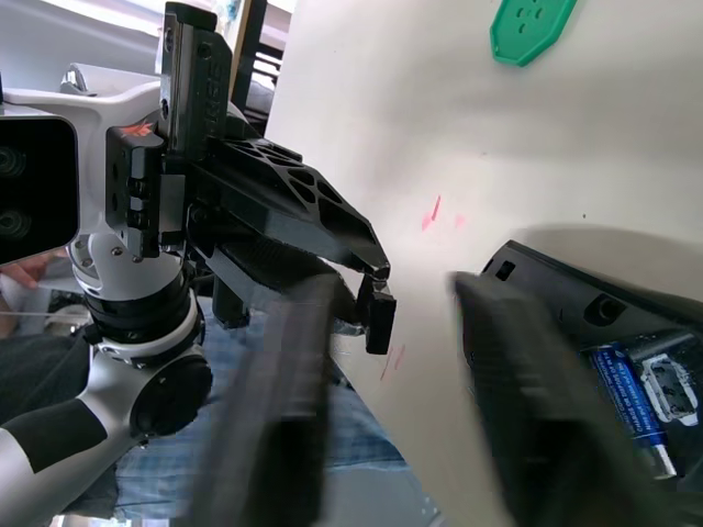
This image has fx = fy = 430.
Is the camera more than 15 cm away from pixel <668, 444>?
no
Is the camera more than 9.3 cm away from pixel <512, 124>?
yes
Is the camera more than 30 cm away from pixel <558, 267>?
no
